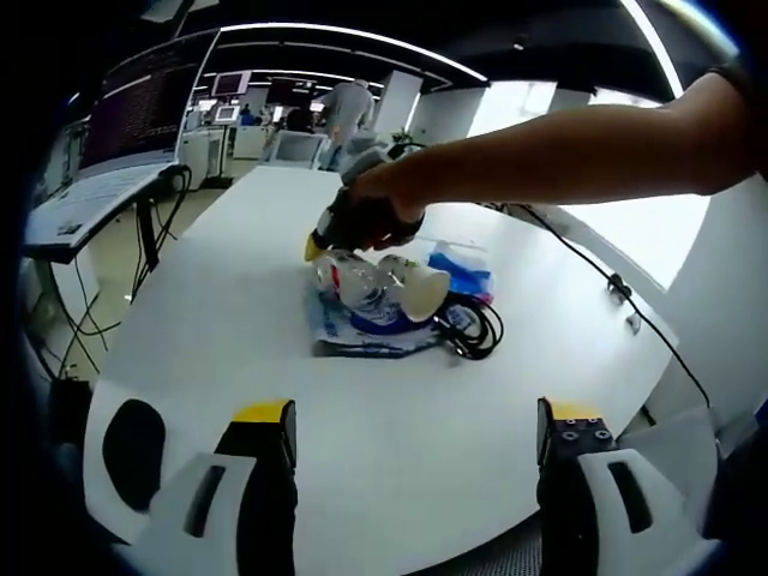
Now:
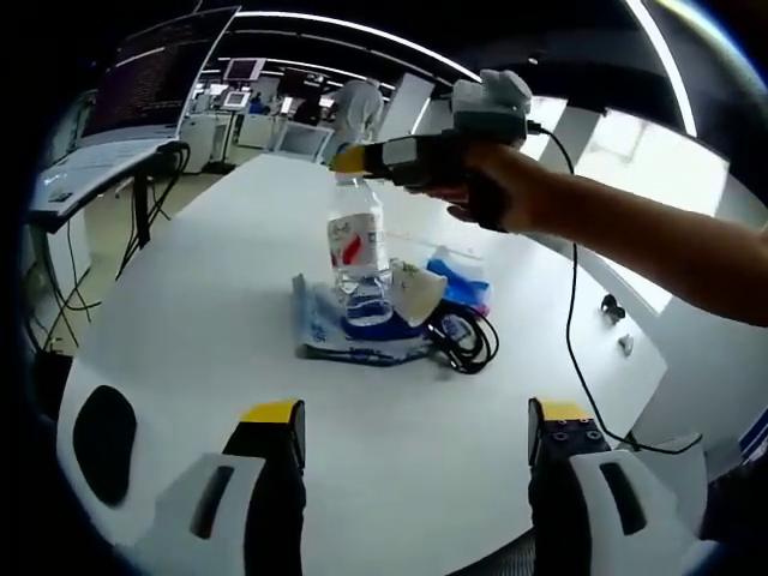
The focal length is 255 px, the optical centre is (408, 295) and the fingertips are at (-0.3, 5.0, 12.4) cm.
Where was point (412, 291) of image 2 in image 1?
[413, 287]
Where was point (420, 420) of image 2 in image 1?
[428, 408]
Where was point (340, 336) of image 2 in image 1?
[352, 332]
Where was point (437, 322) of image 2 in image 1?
[442, 313]
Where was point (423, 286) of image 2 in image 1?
[425, 279]
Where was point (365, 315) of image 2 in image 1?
[374, 311]
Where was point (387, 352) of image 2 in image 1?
[396, 344]
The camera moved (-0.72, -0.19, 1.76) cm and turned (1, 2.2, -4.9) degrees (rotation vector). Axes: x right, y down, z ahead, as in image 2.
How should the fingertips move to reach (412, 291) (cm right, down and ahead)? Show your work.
Same point in image 1: (413, 287)
Lens distortion: small
Without the rotation = (413, 287) rotated by (-1, -2.2, 4.9) degrees = (404, 291)
Disparity in x = 404 - 412 = -8 px, too small to triangulate
Depth ≈ 28.4 cm
Right of the camera = (x - centre x) · depth / focal length = (412 - 408) · 28.4 / 255 = 0.4 cm
Down from the camera = (y - centre y) · depth / focal length = (291 - 295) · 28.4 / 255 = -0.4 cm
Offset = (right, down, depth) - fingertips = (0.4, -0.4, 28.4) - (-0.3, 5.0, 12.4) = (0.7, -5.4, 16.0) cm
Is that point where the fingertips would close? no
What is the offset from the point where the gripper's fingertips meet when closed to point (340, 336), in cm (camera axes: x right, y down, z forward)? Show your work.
Same point in image 1: (352, 332)
Lens distortion: small
Without the rotation = (352, 332) rotated by (-1, -2.2, 4.9) degrees = (338, 332)
Disparity in y = 332 - 336 = -4 px, too small to triangulate
Depth ≈ 25.6 cm
Right of the camera ≈ -7.2 cm
Down from the camera ≈ 4.2 cm
Offset = (right, down, depth) - fingertips = (-7.2, 4.2, 25.6) - (-0.3, 5.0, 12.4) = (-6.9, -0.8, 13.2) cm
Is that point where the fingertips would close? no
